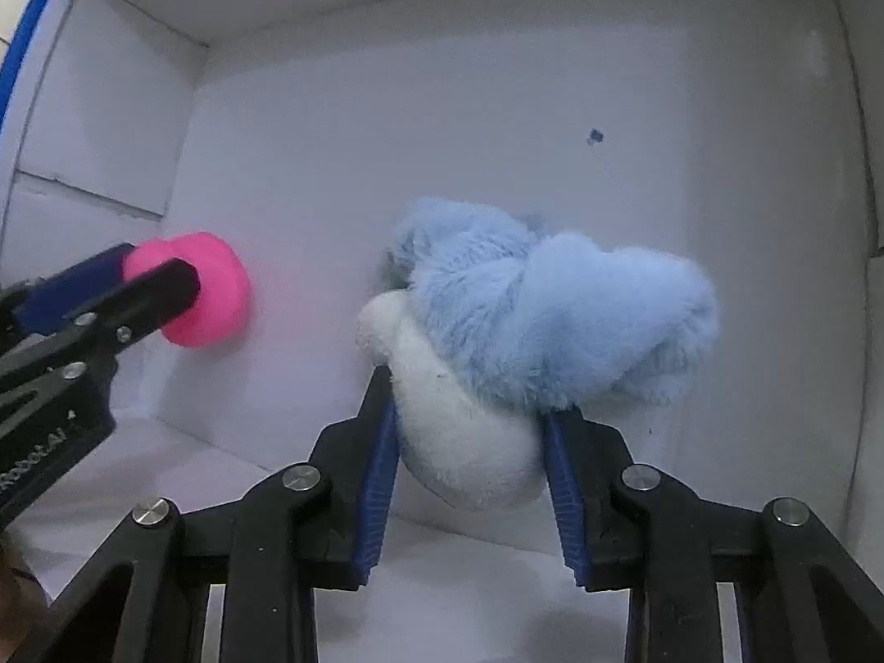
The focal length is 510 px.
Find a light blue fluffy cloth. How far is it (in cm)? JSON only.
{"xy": [541, 319], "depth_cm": 10.4}
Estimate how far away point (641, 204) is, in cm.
15.5
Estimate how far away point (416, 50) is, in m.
0.198
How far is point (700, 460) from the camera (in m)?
0.135
